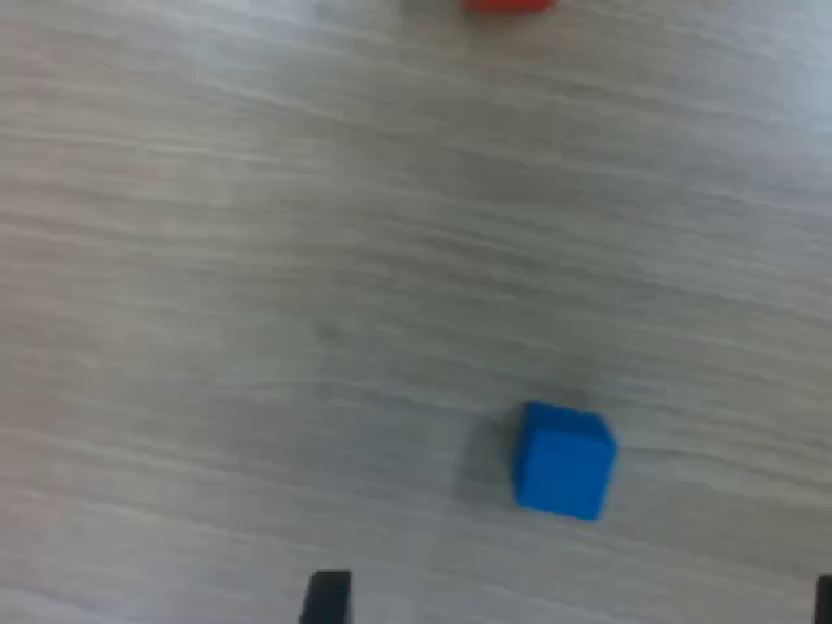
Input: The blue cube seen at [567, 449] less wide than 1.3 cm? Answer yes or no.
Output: no
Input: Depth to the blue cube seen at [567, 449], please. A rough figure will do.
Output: roughly 24 cm
